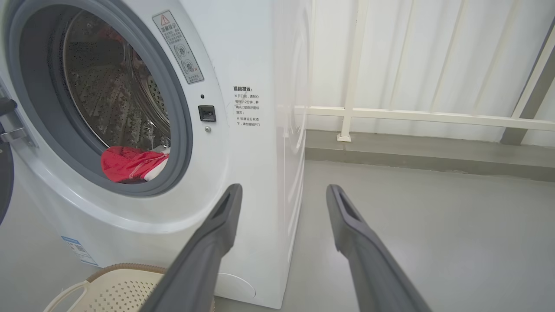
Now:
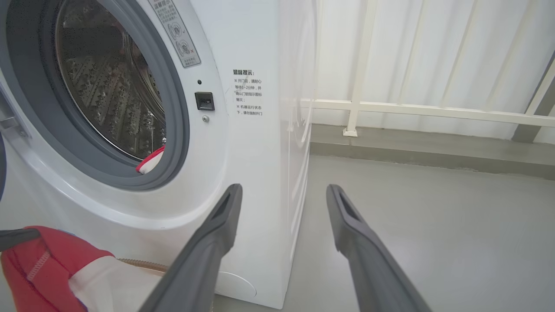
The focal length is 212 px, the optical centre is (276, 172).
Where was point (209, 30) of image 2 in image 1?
[212, 52]
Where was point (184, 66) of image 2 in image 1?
[188, 82]
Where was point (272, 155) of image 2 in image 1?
[269, 161]
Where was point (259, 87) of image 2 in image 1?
[257, 102]
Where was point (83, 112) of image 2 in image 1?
[88, 122]
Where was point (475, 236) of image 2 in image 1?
[465, 236]
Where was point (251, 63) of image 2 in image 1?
[249, 81]
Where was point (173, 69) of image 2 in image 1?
[178, 84]
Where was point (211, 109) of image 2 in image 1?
[213, 120]
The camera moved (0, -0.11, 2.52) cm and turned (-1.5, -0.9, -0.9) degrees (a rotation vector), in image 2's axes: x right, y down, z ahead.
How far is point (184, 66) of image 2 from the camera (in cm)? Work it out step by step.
Same point in image 1: (188, 82)
Lens distortion: small
Without the rotation = (188, 82) rotated by (1.5, 0.9, 0.9) degrees = (192, 75)
Parallax in y = 75 - 66 = 9 px, too small to triangulate
Estimated depth ≈ 24.4 cm
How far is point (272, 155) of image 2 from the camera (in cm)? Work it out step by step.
Same point in image 1: (269, 161)
Lens distortion: small
Without the rotation = (269, 161) rotated by (1.5, 0.9, 0.9) degrees = (273, 155)
Parallax in x = 273 - 272 = 1 px, too small to triangulate
Estimated depth ≈ 25.9 cm
